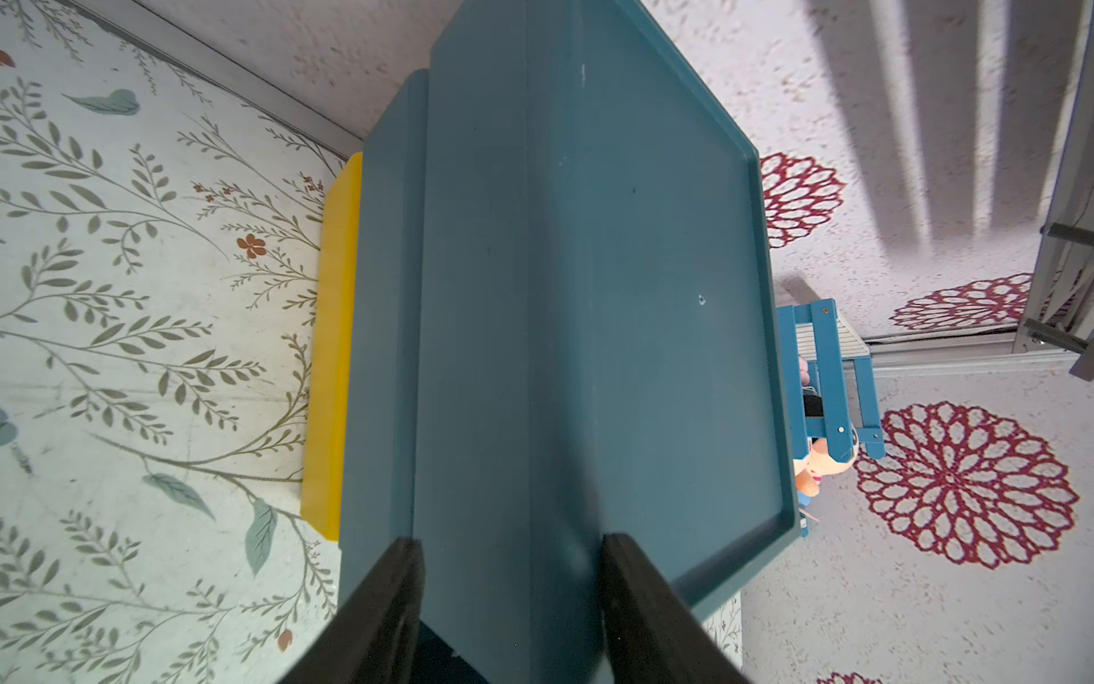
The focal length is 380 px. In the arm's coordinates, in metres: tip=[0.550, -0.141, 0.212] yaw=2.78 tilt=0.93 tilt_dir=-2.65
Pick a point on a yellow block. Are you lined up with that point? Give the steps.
Yellow block: pixel (328, 504)
Where the gripper would land, going straight down: (520, 554)
Error right in the image ≈ -0.007 m
Error up in the image ≈ -0.009 m (measured parallel to the ground, though from here the point appears above the landing spot)
Image right, in the arm's axes = (cos(yaw), sin(yaw)) = (cos(2.78), sin(2.78)) = (-0.935, 0.354)
Image up, in the arm's axes = (-sin(yaw), cos(yaw)) = (-0.354, -0.935)
Move = error right × image right + error up × image up = -0.007 × (-0.935, 0.354) + (-0.009) × (-0.354, -0.935) = (0.010, 0.006) m
Goal = tip + move = (0.550, -0.141) + (0.010, 0.006) = (0.560, -0.135) m
Distance to move = √(0.010² + 0.006²) = 0.012 m
Lined up (within 0.02 m)? 0.012 < 0.02, so yes
